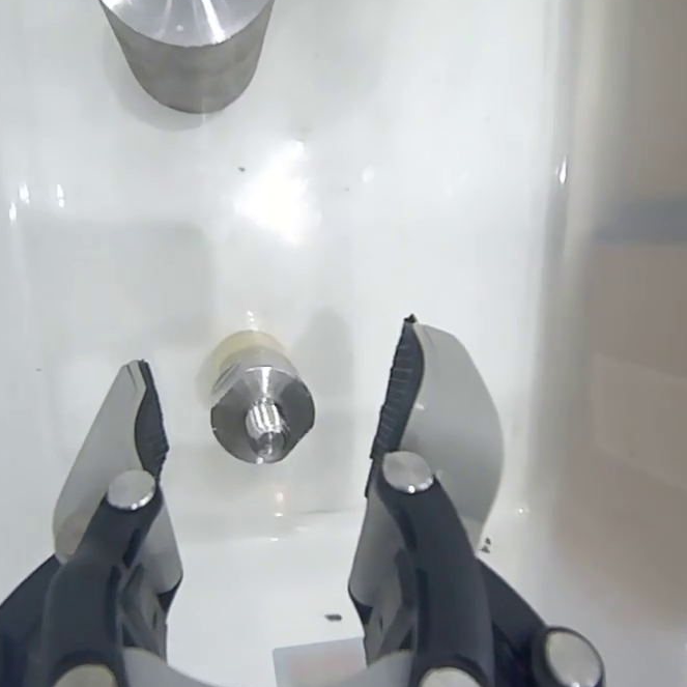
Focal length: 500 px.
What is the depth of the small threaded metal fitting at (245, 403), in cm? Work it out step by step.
Physical size ~ 2.4 cm
Edge pixels: (210, 424), (298, 373)
Size in the image = sqrt((298 - 210)**2 + (424 - 373)**2) = 102 px
Distance = focal length * physical size / size in the image = 500 * 2.4 / 102 = 11.8 cm
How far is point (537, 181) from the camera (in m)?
0.157
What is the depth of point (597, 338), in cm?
15.1
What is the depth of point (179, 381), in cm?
15.9
